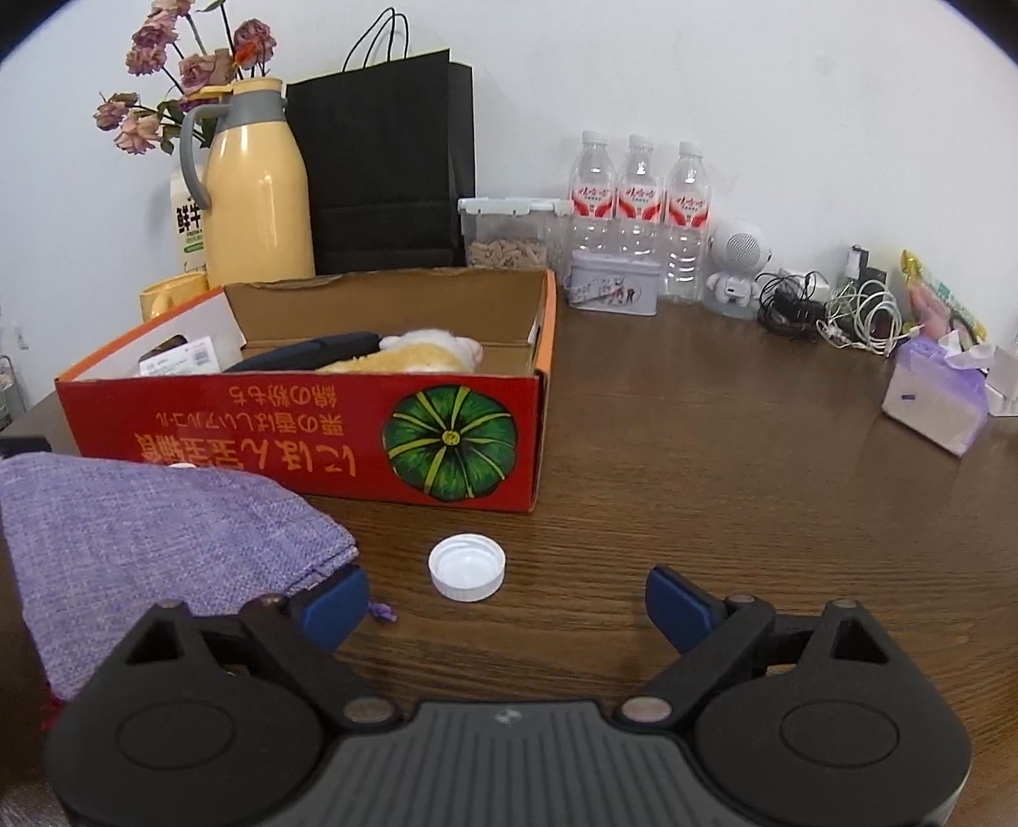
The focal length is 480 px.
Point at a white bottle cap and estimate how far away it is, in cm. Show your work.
Pixel: (464, 563)
Edges: (429, 568), (504, 568)
Size in pixels = 504 - 429 = 75 px
Actual size: about 3.0 cm
Depth = focal length * actual size / size in pixels = 480 * 3.0 / 75 = 19.2 cm
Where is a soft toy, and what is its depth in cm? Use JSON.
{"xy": [418, 351], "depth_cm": 23.4}
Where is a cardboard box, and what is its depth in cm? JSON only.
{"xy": [461, 440], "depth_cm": 20.2}
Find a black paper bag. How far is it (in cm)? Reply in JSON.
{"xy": [383, 136], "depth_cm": 47.4}
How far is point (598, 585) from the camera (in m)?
0.188
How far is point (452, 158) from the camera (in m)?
0.482
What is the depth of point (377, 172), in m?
0.502
